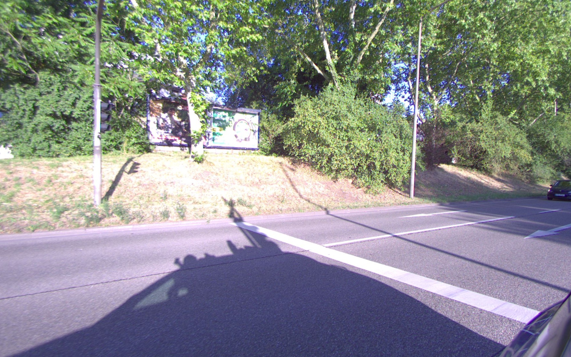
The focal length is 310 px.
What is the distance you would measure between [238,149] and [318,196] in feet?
31.6

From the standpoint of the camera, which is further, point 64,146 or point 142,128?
point 142,128

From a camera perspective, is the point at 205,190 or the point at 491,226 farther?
the point at 205,190

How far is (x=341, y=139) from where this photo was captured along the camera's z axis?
1904cm

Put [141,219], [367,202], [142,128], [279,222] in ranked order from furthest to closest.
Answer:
[142,128] > [367,202] > [279,222] > [141,219]

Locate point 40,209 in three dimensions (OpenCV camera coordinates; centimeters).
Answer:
(-648, 79, 809)

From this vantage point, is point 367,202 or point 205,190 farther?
point 367,202

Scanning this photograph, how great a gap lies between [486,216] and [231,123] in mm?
15987

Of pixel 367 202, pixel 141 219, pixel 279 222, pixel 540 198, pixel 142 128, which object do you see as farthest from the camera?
pixel 540 198

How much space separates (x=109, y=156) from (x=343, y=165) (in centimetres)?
1187

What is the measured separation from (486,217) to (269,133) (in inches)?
600

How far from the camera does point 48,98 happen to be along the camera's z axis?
14.6 m

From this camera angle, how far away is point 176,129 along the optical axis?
19.5m

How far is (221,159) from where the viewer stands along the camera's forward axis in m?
16.4

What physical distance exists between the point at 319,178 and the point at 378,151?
344cm

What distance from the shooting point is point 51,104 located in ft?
47.7

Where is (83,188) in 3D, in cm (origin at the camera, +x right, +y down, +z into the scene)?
(-670, 33, 1013)

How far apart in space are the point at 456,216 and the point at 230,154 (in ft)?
43.1

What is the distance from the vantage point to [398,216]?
35.5 ft

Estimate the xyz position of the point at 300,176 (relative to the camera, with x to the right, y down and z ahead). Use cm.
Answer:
(82, -14, 1691)

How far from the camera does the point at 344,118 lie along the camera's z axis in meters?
16.6

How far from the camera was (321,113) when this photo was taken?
1685cm

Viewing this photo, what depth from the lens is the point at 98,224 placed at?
295 inches
